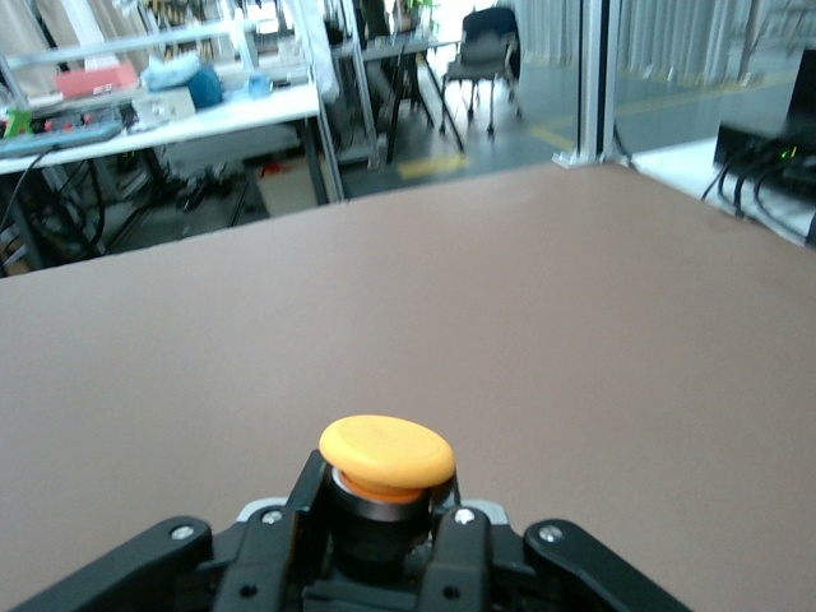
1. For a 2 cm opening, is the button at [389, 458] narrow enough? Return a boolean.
False
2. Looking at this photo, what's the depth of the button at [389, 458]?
About 12.2 cm.
